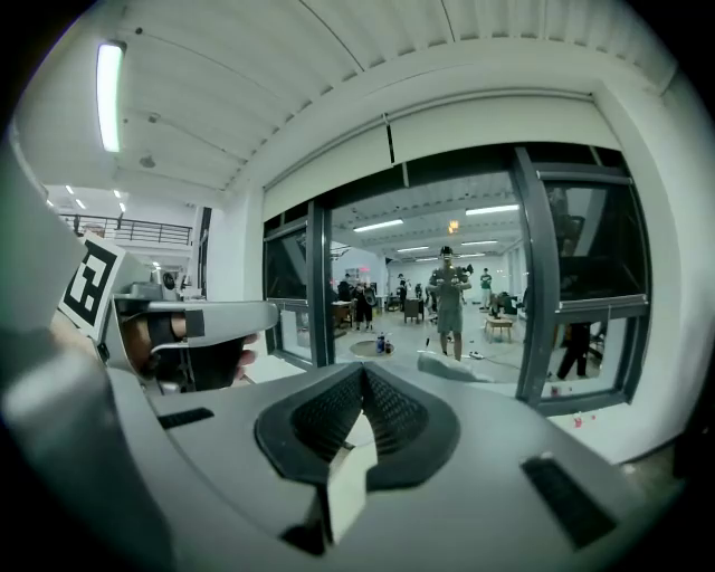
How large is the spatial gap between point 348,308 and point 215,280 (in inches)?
131.46

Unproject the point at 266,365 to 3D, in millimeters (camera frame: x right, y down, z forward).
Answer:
(-1100, 947, 1633)

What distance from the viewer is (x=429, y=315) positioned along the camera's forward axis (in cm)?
533.8

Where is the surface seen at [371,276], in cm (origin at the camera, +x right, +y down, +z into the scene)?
(23.7, -17.5, 496.4)

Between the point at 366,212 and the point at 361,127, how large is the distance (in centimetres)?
251.5

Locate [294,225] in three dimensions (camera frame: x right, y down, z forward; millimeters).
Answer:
(-690, -573, 1559)

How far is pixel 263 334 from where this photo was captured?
6.019ft

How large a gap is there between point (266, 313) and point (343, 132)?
1.67m

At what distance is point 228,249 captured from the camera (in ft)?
6.53

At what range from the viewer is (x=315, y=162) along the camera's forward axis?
1371 millimetres

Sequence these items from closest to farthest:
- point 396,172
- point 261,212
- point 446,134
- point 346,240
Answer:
1. point 446,134
2. point 396,172
3. point 261,212
4. point 346,240

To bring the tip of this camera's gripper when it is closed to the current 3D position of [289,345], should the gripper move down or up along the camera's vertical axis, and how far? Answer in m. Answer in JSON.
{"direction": "down", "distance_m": 0.818}

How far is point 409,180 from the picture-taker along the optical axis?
1.23 m

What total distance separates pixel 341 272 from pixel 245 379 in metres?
3.67

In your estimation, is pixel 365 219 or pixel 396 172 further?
pixel 365 219

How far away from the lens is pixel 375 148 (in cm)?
105.4

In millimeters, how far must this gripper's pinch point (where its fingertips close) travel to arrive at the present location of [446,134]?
1314

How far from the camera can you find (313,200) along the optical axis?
142.1 centimetres

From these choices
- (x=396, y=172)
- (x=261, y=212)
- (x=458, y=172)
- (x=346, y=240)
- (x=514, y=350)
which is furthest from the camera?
(x=346, y=240)

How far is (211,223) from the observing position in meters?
2.74

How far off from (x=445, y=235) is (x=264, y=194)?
436.8 centimetres

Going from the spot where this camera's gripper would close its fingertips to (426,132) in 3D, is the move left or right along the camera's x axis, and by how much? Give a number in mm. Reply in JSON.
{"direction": "right", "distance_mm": 423}

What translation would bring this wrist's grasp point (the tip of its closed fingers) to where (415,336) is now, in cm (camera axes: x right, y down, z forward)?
(120.8, 121.9, 361.6)

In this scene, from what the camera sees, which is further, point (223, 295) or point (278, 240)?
point (223, 295)

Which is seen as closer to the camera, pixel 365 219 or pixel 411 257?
pixel 365 219

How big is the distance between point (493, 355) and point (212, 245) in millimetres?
5468

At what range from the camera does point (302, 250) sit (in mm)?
1596
